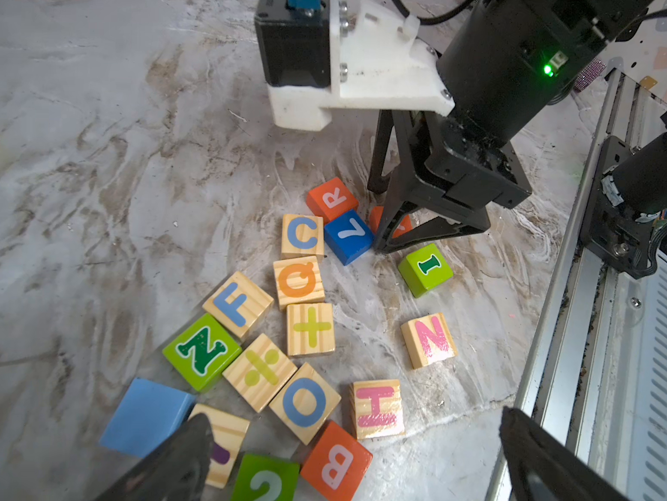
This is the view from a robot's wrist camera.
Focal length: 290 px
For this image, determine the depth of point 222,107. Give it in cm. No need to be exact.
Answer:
27
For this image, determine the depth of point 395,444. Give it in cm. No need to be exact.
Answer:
17
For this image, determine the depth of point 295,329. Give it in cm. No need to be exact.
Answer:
18
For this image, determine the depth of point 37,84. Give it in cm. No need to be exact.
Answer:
24
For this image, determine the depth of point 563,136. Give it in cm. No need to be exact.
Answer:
35
